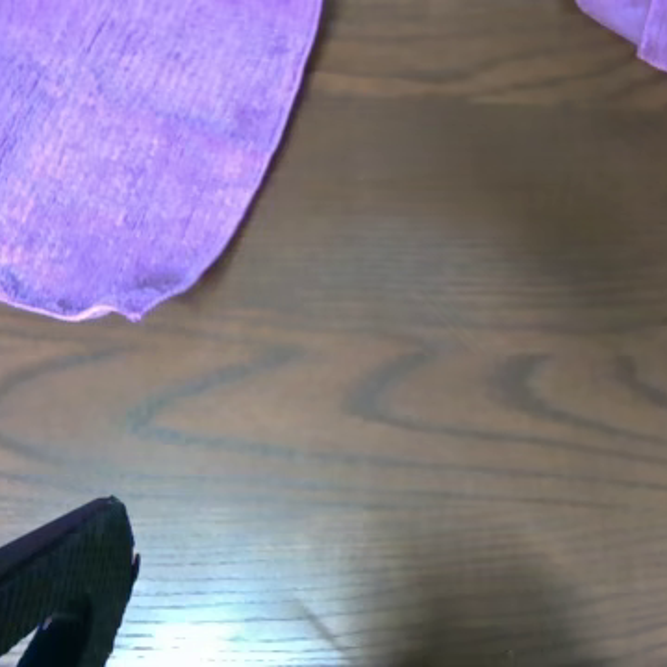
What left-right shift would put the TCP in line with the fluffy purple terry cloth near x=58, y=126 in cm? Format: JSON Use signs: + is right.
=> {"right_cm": -24.4}
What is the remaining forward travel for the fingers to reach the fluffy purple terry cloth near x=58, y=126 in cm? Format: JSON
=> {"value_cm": 34.8}
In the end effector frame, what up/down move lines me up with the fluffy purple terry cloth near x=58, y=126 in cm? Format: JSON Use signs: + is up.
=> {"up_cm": 3.0}
